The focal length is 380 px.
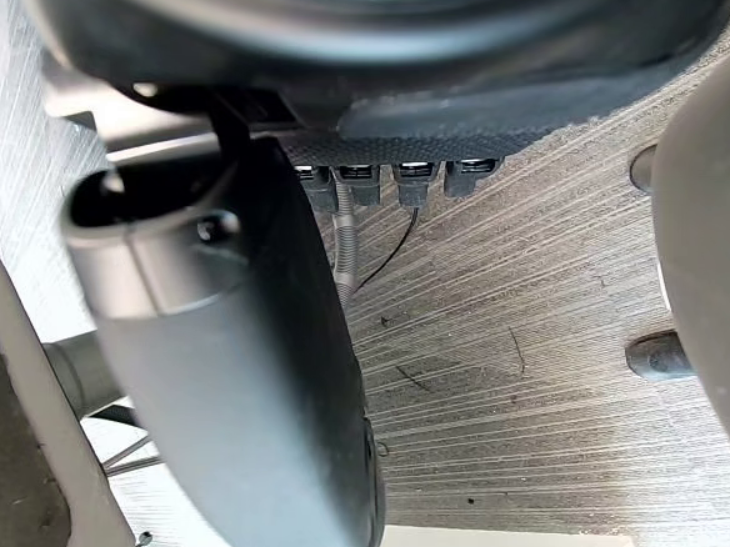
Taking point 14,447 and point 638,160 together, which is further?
point 638,160

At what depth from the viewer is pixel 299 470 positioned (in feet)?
0.230

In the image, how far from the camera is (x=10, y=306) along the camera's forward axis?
25.2 centimetres

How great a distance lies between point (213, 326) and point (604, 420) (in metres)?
0.778

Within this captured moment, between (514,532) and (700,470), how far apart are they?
35.7 centimetres

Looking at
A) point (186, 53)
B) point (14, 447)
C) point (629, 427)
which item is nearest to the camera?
point (186, 53)

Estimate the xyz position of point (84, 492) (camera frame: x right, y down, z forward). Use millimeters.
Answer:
(-176, 138, 246)

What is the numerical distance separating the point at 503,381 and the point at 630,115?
1.638 ft

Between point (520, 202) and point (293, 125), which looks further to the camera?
point (520, 202)

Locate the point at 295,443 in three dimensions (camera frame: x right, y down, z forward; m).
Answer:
(-0.012, 0.030, 0.068)

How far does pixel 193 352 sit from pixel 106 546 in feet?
0.931

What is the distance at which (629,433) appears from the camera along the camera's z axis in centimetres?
62.4

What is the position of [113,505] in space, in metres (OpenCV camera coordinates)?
(-0.164, 0.151, 0.255)

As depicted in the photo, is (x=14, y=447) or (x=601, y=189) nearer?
(x=14, y=447)

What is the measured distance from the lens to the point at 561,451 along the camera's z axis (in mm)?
701

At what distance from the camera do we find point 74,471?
0.246 metres

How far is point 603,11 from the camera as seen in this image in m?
0.044

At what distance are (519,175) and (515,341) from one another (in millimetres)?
304

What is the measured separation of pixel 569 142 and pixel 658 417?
46.9cm

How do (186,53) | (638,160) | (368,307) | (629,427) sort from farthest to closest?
(368,307) > (629,427) > (638,160) > (186,53)

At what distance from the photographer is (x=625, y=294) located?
0.571 meters

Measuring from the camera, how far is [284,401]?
0.210 ft

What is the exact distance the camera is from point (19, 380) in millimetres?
245
